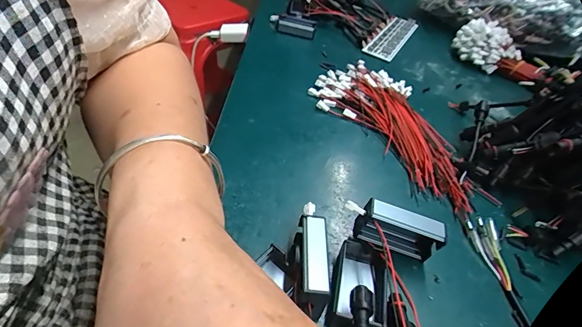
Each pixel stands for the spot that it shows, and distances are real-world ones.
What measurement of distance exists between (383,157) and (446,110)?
0.447 feet

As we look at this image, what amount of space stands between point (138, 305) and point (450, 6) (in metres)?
0.592

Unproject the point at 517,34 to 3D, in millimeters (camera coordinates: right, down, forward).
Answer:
(308, -175, 486)

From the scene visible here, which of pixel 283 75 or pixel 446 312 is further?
pixel 283 75

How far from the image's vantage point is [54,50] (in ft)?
0.534

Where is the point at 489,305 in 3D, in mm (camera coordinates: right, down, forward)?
(122, 87, 220)

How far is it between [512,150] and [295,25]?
31.4 centimetres

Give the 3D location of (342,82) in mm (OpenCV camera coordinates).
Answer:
(56, -89, 389)

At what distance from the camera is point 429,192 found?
11.35 inches

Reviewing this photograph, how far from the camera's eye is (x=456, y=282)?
231 millimetres

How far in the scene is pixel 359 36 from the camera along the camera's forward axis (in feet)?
1.627

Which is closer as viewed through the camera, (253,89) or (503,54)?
(253,89)

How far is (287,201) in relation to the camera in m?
0.269

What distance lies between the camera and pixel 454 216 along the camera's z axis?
0.886 ft

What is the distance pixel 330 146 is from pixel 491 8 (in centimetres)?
37.4

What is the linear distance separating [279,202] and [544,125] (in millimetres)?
221

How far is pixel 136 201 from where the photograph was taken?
0.142 meters

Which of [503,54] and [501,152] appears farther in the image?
[503,54]

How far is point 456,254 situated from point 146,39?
0.263 metres

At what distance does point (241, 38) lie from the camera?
2.045ft

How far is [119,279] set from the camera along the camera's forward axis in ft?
0.390

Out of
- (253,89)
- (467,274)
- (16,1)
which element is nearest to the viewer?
(16,1)

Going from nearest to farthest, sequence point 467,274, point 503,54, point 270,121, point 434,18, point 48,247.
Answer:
point 48,247, point 467,274, point 270,121, point 503,54, point 434,18
